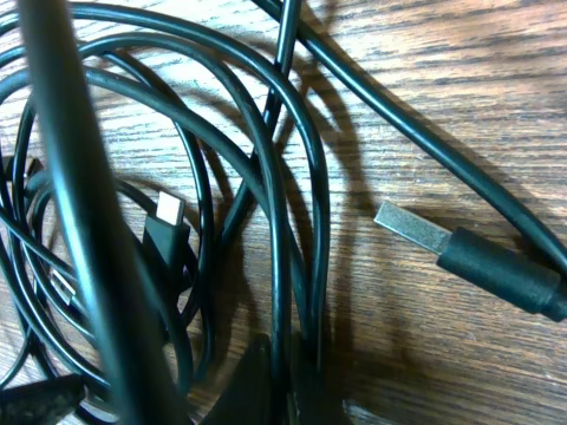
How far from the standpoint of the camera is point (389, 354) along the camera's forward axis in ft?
0.276

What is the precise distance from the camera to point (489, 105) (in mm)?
67

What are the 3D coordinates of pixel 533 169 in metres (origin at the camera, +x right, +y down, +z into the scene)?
(0.043, -0.007, 0.065)

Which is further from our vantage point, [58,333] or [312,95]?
[58,333]

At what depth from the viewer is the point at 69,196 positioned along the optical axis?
3.7 centimetres

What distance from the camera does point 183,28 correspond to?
8.8 cm

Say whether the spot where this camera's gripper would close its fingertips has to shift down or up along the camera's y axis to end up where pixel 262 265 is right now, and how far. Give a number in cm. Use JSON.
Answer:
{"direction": "up", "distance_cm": 2.1}

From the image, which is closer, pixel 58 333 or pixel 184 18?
pixel 184 18

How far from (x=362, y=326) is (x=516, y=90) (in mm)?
56

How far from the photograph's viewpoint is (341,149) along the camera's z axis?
0.081 m

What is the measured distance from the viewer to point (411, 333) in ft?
0.265

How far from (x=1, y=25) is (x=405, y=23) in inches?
4.46

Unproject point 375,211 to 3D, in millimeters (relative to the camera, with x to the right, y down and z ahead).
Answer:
(19, 0, 80)

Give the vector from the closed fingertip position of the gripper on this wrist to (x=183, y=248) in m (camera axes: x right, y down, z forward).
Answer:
(-0.025, -0.025, 0.004)

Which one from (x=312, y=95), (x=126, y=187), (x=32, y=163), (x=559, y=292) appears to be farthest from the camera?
(x=32, y=163)

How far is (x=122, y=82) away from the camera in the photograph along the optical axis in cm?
9.0

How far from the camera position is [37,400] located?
127mm

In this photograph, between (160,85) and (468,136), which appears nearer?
(468,136)

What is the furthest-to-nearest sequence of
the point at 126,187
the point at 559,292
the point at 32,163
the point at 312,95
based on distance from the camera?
the point at 32,163
the point at 126,187
the point at 312,95
the point at 559,292

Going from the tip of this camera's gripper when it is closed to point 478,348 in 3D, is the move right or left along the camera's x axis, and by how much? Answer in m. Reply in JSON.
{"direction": "right", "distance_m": 0.039}

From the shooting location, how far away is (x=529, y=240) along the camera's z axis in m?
0.066

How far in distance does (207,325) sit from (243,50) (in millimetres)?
70

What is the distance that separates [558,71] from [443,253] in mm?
35

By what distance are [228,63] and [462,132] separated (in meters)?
0.054

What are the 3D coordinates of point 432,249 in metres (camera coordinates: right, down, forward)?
(0.028, 0.007, 0.072)

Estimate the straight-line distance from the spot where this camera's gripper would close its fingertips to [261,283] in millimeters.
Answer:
17

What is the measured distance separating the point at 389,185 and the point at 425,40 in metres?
0.028
